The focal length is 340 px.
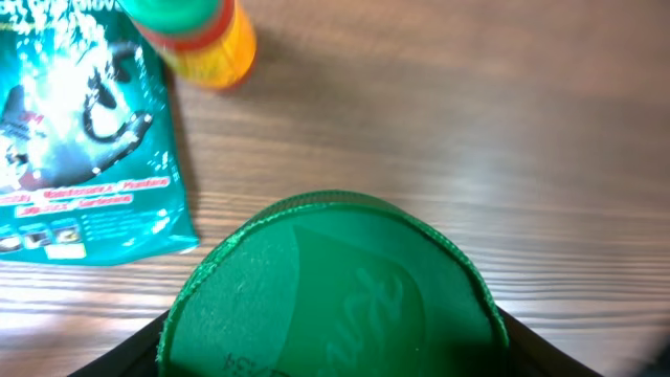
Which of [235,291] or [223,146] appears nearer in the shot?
[235,291]

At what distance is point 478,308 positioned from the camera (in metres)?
0.067

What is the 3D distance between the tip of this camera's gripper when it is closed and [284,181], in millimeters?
209

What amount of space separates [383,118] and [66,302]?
312 mm

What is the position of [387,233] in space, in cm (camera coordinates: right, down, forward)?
(1.0, 0.9, 6.7)

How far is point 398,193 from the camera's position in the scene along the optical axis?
31.8 cm

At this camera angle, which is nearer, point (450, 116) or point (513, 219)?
point (450, 116)

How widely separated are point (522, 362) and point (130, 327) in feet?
1.082

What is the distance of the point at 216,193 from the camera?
28.7 cm

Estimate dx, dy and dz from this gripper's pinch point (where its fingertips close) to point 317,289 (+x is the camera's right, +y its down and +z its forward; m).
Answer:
(-0.003, -0.014, -0.030)

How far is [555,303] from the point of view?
0.375 metres

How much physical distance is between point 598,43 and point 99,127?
1.463 ft

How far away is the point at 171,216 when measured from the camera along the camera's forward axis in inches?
10.61

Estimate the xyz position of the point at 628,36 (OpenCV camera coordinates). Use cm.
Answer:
(28.9, -15.1, 33.1)

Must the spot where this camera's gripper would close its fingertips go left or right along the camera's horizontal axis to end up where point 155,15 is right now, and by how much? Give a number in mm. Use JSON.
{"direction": "left", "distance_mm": 66}

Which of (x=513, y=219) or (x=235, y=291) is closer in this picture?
(x=235, y=291)

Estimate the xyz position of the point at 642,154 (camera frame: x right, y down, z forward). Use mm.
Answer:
(328, -37, 360)

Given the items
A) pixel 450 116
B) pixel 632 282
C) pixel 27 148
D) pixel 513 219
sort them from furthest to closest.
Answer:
pixel 632 282 → pixel 513 219 → pixel 450 116 → pixel 27 148

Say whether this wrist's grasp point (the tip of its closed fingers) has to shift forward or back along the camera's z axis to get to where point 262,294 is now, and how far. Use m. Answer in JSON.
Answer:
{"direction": "back", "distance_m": 0.031}

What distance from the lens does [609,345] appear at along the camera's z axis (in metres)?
0.401

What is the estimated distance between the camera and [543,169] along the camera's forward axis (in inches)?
13.42

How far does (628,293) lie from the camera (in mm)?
392

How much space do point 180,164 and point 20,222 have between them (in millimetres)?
113

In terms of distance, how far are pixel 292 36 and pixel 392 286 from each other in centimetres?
25.9

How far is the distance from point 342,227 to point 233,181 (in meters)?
0.239

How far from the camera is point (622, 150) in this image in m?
0.354

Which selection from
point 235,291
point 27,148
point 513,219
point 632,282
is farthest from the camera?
point 632,282
